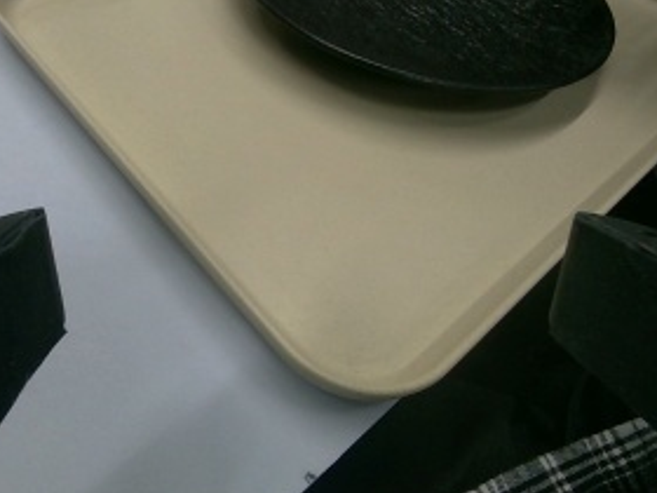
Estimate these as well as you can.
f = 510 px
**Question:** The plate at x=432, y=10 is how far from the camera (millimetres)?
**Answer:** 282 millimetres

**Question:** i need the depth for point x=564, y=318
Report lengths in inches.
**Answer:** 3.7 inches

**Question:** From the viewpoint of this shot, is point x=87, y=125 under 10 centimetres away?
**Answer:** nope

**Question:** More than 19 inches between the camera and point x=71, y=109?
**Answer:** nope

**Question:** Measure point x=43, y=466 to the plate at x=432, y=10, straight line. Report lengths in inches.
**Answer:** 10.9 inches

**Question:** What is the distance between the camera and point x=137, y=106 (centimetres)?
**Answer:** 21.1 centimetres

